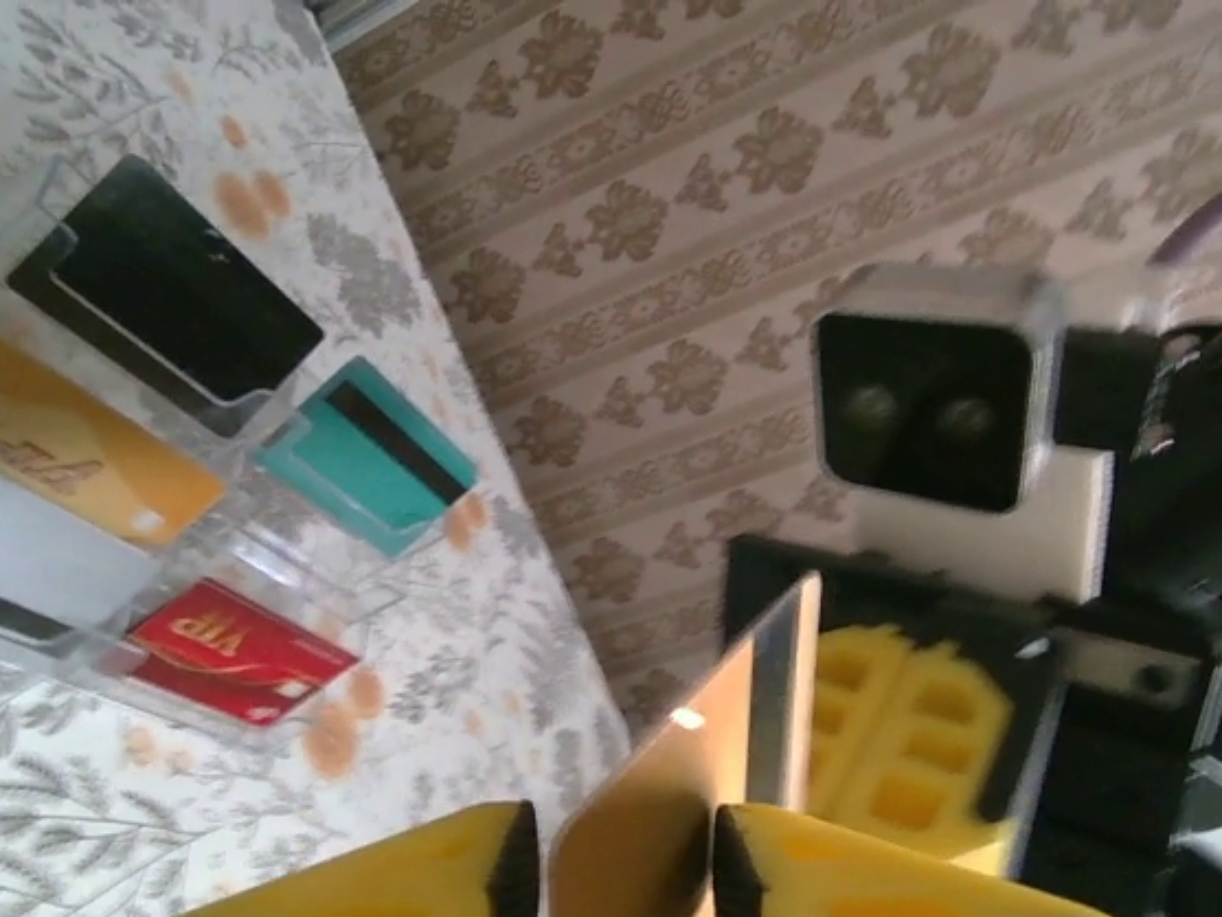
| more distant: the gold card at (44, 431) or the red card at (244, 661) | The red card. |
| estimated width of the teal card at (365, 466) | 5.7 centimetres. |
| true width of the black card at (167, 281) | 5.3 centimetres. |
